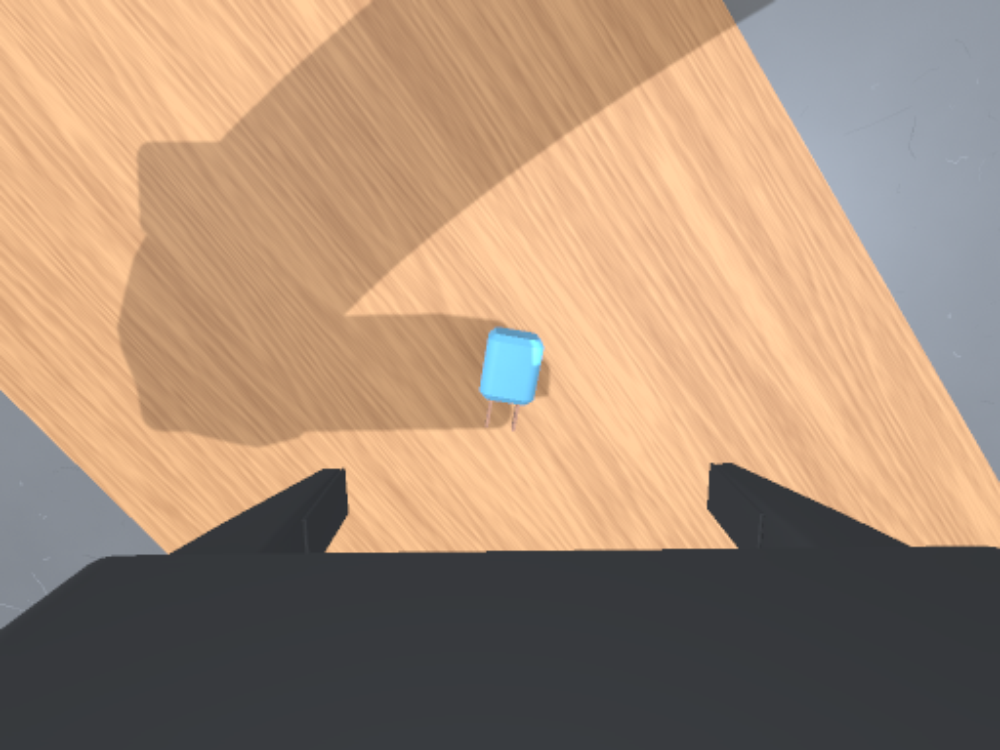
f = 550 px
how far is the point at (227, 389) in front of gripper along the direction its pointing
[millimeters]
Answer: approx. 115mm
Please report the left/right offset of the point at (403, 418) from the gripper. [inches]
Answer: left: 2.2in
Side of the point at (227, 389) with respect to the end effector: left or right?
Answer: left
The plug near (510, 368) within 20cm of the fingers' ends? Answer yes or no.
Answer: yes
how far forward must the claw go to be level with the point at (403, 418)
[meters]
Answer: approx. 0.116m
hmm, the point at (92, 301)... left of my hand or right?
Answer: left
